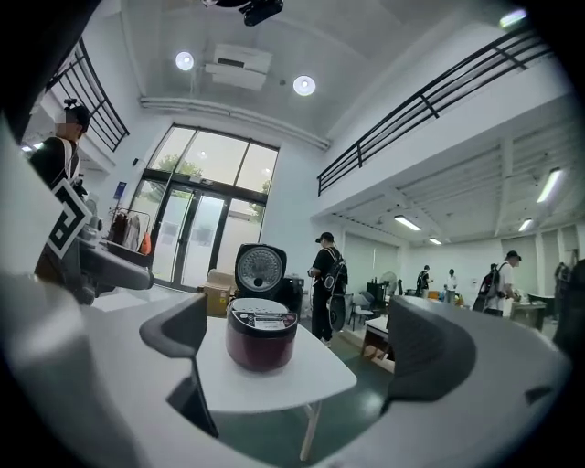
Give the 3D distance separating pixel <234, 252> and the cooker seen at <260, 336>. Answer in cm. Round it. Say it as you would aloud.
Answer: Three hundred five centimetres.
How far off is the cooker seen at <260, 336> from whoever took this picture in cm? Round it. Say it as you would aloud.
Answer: Thirty-two centimetres.
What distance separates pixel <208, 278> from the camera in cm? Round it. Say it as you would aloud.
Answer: Two hundred thirty-six centimetres.
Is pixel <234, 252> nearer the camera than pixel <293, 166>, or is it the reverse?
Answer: Pixel <234, 252>.
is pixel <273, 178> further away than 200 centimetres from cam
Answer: Yes.
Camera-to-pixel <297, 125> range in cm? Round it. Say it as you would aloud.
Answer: Three hundred forty-three centimetres.
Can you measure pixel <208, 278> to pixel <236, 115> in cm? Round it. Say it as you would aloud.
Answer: Four hundred eleven centimetres.
